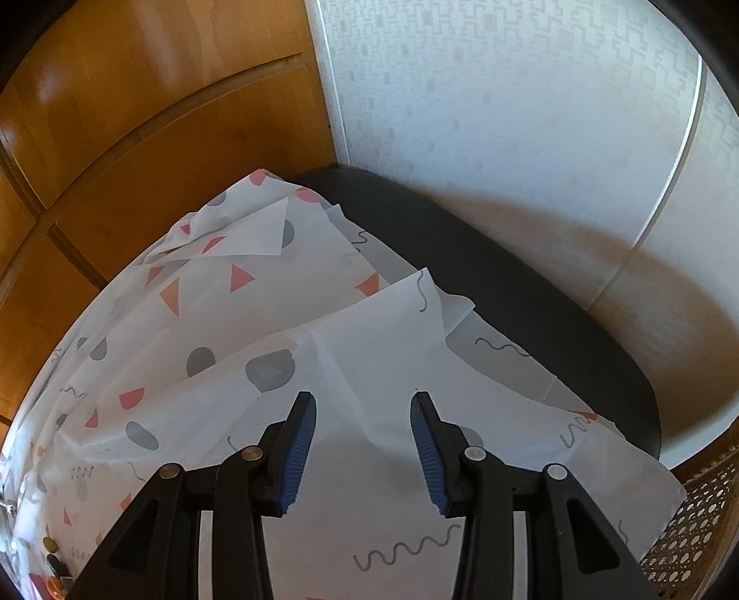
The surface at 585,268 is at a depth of 21 centimetres.
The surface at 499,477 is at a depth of 6 centimetres.
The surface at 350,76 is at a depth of 28 centimetres.
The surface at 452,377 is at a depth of 19 centimetres.
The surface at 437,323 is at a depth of 19 centimetres.
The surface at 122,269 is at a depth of 27 centimetres.
